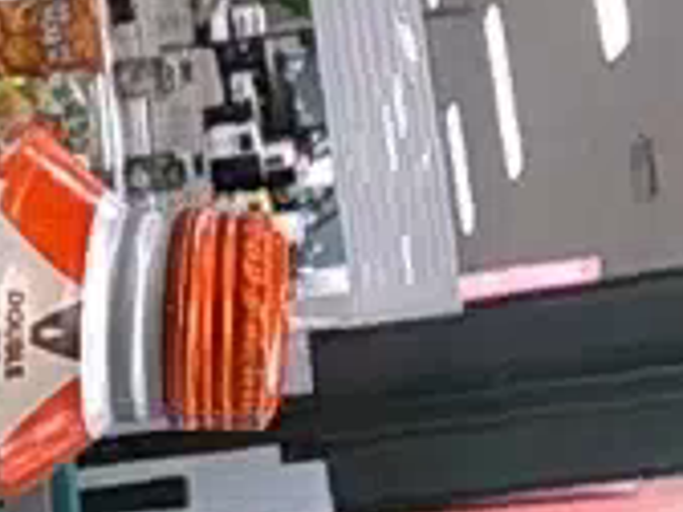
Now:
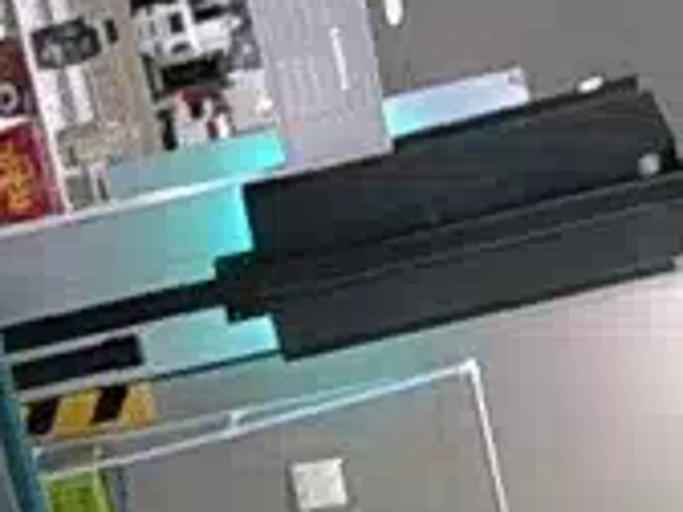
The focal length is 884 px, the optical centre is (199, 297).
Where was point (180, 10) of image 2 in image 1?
[260, 200]
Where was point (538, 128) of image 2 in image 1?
[617, 301]
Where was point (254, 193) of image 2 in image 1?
[319, 340]
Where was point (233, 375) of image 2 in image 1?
out of view
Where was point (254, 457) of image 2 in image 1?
out of view
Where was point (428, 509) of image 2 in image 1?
out of view
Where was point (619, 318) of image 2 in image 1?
out of view
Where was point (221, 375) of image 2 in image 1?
out of view
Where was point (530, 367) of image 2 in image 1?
out of view
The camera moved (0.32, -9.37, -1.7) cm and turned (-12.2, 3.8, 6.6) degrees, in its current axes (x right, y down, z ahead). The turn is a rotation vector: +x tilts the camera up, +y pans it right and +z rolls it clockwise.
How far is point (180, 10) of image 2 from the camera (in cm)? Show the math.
Same point in image 1: (260, 200)
Lens distortion: small
Corrected for the turn = (260, 200) rotated by (12.2, -3.8, -6.6) degrees = (179, -1)
Disparity in y = -1 - 10 = -11 px
Pixels from centre = -1 - 297 = -298 px
Depth = (focal length * move down - pixels from centre * move ahead) / disparity = (884 * (-9.37) - (-298) * (-1.7)) / (-11) = (-8283.08 - 506.6) / (-11) = -8789.68 / (-11) = 799.1 cm
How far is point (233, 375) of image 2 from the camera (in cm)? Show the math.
Same point in image 1: out of view, so can't triangulate
Depth ≈ 228.2 cm
